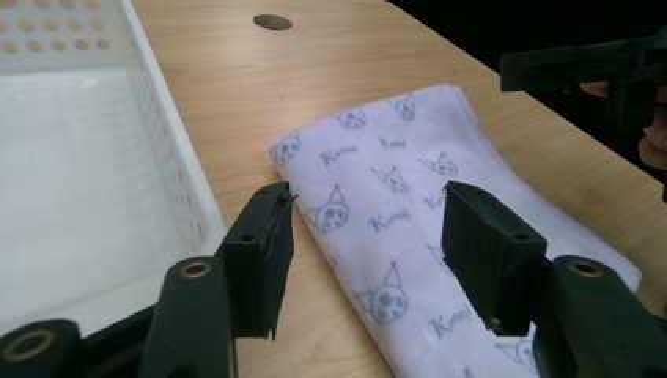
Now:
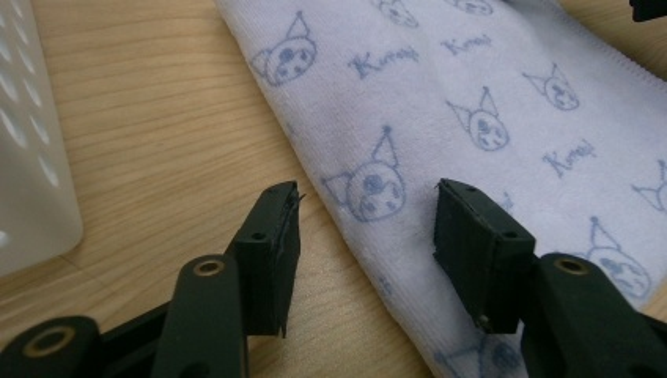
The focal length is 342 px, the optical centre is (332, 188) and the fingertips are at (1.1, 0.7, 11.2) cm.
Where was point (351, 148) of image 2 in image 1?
[372, 277]
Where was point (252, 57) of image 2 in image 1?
[306, 211]
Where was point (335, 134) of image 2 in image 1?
[362, 267]
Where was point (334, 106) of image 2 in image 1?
[361, 249]
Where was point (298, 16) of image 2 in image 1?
[335, 188]
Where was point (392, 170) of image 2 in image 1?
[397, 289]
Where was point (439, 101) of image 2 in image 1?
[423, 246]
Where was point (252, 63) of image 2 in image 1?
[306, 215]
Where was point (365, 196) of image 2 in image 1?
[380, 307]
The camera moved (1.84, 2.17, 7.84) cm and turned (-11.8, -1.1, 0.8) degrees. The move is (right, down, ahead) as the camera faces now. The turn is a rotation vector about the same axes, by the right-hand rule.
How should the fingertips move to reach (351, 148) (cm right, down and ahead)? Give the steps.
Match in image 1: (372, 277)
Lens distortion: small
Without the rotation = (372, 277) rotated by (11.8, 1.1, -0.8) degrees = (378, 204)
Parallax in y = 204 − 148 = 56 px
Pixels from centre = 204 − 188 = 16 px
Depth = (focal length × move down − pixels from centre × move ahead) / parallax = (342 × 2.17 − 16 × 7.84) / 56 = (742.14 − 125.44) / 56 = 616.7 / 56 = 11.0 cm
Right of the camera = (x − centre x) × depth / focal length = (351 − 332) × 11.0 / 342 = 0.6 cm
Down from the camera = (y − centre y) × depth / focal length = (148 − 188) × 11.0 / 342 = -1.3 cm
Offset = (right, down, depth) − fingertips = (0.6, -1.3, 11.0) − (1.1, 0.7, 11.2) = (-0.5, -2.0, -0.2) cm
If I closed now, would that point be between the fingertips? no
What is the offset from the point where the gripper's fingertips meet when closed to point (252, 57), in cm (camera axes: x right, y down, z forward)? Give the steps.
Match in image 1: (306, 211)
Lens distortion: small
Without the rotation = (306, 211) rotated by (11.8, 1.1, -0.8) degrees = (312, 141)
Parallax in y = 141 − 57 = 84 px
Pixels from centre = 141 − 188 = -47 px
Depth = (focal length × move down − pixels from centre × move ahead) / parallax = (342 × 2.17 − (-47) × 7.84) / 84 = (742.14 − (-368.48)) / 84 = 1110.62 / 84 = 13.2 cm
Right of the camera = (x − centre x) × depth / focal length = (252 − 332) × 13.2 / 342 = -3.1 cm
Down from the camera = (y − centre y) × depth / focal length = (57 − 188) × 13.2 / 342 = -5.1 cm
Offset = (right, down, depth) − fingertips = (-3.1, -5.1, 13.2) − (1.1, 0.7, 11.2) = (-4.2, -5.8, 2.0) cm
If I closed now, would that point be between the fingertips? no
